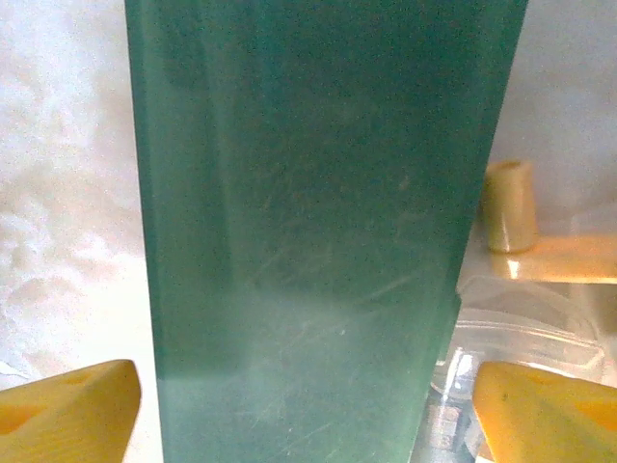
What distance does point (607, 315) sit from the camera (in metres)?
0.098

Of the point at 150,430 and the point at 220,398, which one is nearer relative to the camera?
the point at 220,398

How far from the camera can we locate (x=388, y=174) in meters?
0.078

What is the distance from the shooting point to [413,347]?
3.66 inches

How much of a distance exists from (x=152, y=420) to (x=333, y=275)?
10.4 centimetres

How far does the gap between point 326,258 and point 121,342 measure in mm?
89

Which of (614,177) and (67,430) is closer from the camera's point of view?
(67,430)

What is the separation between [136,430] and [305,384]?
9.0cm

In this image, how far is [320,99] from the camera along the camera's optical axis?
0.073m

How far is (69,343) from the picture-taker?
0.442ft

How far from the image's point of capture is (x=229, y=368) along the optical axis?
0.309ft

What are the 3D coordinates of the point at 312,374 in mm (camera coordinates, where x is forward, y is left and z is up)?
(94, -1, -35)

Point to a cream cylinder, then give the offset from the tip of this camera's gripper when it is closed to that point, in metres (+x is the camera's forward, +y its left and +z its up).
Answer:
(510,206), offset (-0.006, -0.046, 0.042)

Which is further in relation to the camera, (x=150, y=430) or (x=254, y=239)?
(x=150, y=430)

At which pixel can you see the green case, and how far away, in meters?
(318, 193), 0.079 meters

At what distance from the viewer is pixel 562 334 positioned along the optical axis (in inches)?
4.02

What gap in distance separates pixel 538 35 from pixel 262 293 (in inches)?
3.21

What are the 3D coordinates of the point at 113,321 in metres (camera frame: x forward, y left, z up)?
(0.128, 0.066, -0.029)

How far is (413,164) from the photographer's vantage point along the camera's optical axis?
0.253ft
